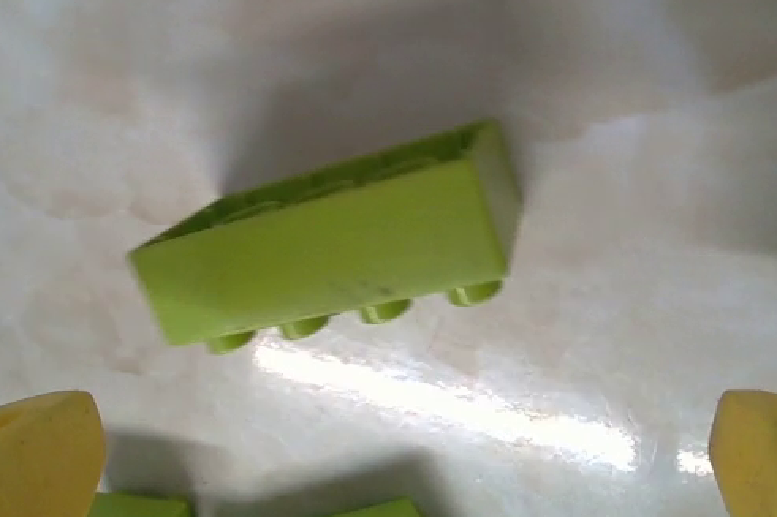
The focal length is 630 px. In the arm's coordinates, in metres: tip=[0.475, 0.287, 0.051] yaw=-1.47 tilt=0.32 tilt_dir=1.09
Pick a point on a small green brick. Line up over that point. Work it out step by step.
Small green brick: pixel (366, 234)
Where the gripper would land: (457, 305)
Offset right in the picture ≈ -0.008 m
Offset up in the picture ≈ 0.026 m
Picture right, in the arm's axes = (cos(yaw), sin(yaw)) = (cos(-1.47), sin(-1.47)) = (0.101, -0.995)
Picture up, in the arm's axes = (-sin(yaw), cos(yaw)) = (0.995, 0.101)
Move = offset right × picture right + offset up × picture up = -0.008 × (0.101, -0.995) + 0.026 × (0.995, 0.101) = (0.025, 0.011) m
Goal = tip + move = (0.475, 0.287) + (0.025, 0.011) = (0.500, 0.298) m
Length of the move = √(0.025² + 0.011²) = 0.027 m
Lined up already (within 0.02 m)? 0.027 ≥ 0.02, so no
